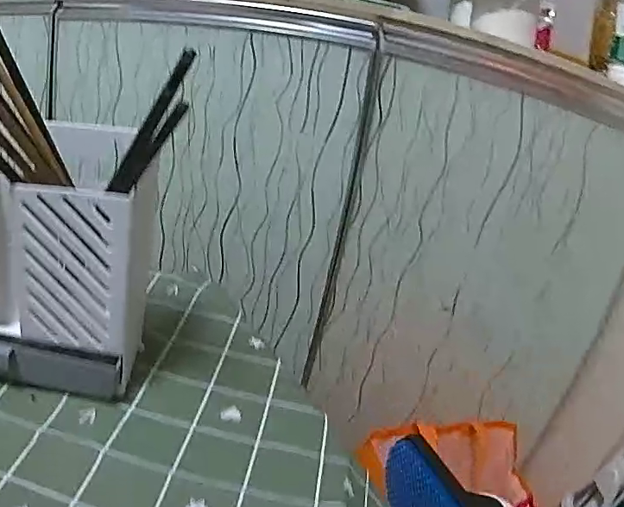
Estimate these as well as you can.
please estimate depth for pixel 446,198
In meters, please. Answer: ~0.691 meters
Q: distance between pixel 310,441 and pixel 446,198? In meters, please. Answer: ~0.416 meters
How much further from the camera does pixel 440,413 appear to be than pixel 166,366? In meters, please. Answer: ~0.398 meters
Pixel 576,4 and pixel 310,441: which one is nearer to the camera? Answer: Pixel 310,441
Say how much deeper pixel 284,215 sits than pixel 363,497. In meters, please. Answer: ~0.390 meters
how far apart pixel 440,413 and pixel 284,215
In meters, please. Answer: ~0.403 meters
Report the point-to-point distance between pixel 576,4 and pixel 166,366. In meters, please. Answer: ~0.733 meters
